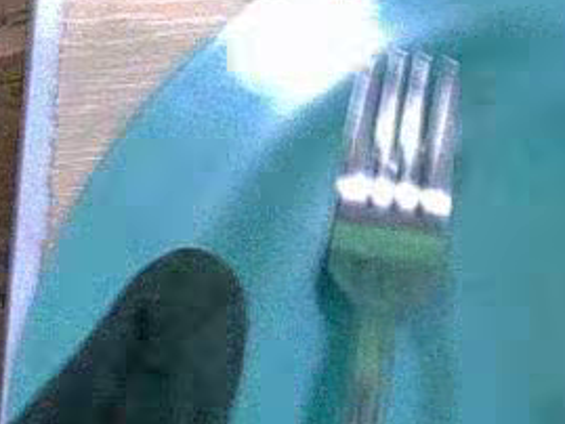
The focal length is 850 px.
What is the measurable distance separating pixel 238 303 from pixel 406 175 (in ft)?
0.24

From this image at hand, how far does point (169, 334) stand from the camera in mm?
85

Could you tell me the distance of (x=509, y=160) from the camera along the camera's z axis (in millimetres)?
173

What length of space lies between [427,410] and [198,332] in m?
0.07

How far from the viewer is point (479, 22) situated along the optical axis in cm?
17.7

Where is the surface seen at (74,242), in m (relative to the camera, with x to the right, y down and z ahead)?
(-0.038, 0.006, 0.163)

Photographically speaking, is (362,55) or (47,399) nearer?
(47,399)

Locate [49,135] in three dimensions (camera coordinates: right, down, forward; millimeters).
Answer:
(-52, -17, 203)

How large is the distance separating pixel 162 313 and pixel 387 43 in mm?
106

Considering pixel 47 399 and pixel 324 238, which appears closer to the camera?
pixel 47 399

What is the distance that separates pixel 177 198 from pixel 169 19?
0.07 m

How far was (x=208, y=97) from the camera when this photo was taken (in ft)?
0.57

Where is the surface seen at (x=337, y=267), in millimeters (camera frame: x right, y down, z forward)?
(11, 11, 162)

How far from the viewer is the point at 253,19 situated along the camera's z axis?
6.96 inches

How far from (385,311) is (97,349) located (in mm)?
82

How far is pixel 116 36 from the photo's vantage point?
21.7 cm

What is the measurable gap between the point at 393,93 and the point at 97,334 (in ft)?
0.34

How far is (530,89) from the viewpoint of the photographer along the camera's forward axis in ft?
0.57

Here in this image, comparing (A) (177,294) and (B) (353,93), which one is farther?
(B) (353,93)

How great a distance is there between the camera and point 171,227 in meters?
0.17

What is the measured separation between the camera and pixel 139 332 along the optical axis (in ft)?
0.28
